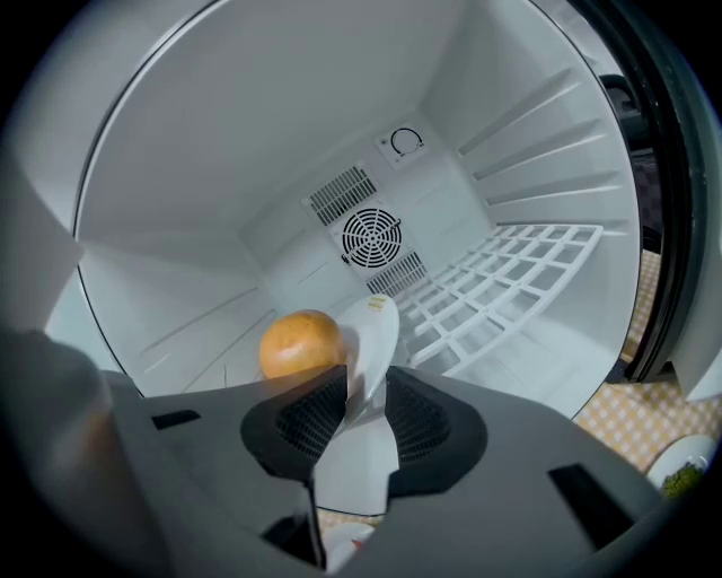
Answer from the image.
- For this photo, is the spot at x=505, y=272 or the spot at x=243, y=316 closer to the camera?
(A) the spot at x=505, y=272
(B) the spot at x=243, y=316
- (A) the spot at x=505, y=272
- Can you tell how far the orange near x=300, y=346 is from the camera?
(A) 12 cm
(B) 41 cm
(C) 27 cm
(D) 18 cm
- (A) 12 cm
- Would the spot at x=357, y=134 be farther from the viewpoint than the spot at x=208, y=218?
(A) Yes
(B) No
- (A) Yes
